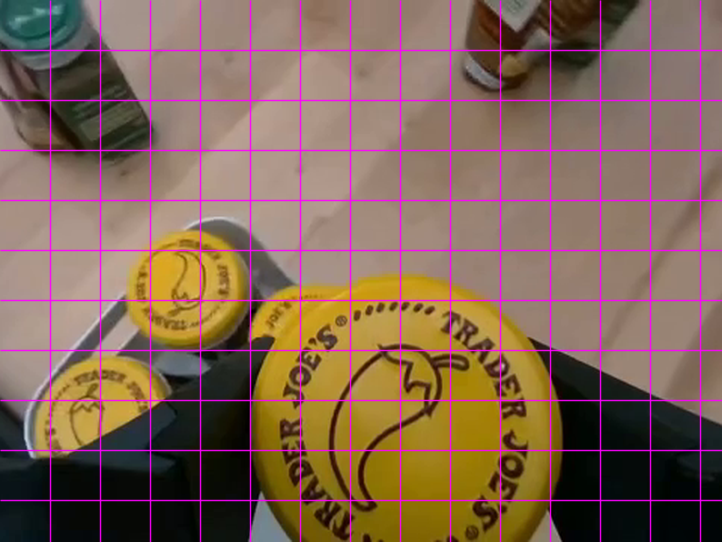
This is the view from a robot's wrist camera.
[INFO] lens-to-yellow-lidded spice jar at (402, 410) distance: 7.4 cm
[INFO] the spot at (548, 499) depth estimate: 7.2 cm
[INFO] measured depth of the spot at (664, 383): 31.5 cm
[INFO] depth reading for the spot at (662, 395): 31.3 cm
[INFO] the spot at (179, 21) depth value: 34.8 cm
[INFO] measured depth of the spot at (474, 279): 32.0 cm
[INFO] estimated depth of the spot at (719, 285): 33.7 cm
